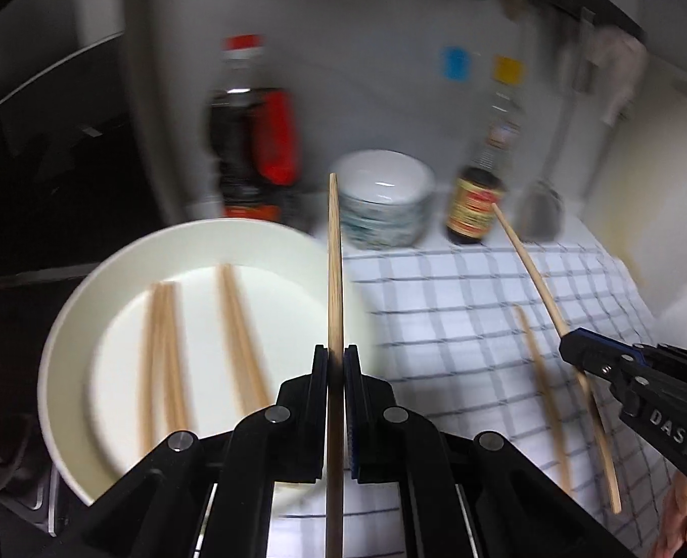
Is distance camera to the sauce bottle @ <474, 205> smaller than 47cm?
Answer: Yes
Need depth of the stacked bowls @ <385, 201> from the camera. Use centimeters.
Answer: Roughly 31.6cm.
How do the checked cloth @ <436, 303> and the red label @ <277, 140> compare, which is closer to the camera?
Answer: The red label is in front.
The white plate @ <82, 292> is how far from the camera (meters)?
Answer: I'd estimate 0.225m.
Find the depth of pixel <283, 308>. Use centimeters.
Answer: Roughly 29.7cm.
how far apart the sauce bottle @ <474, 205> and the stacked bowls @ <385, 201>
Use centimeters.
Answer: Looks like 13.0cm.
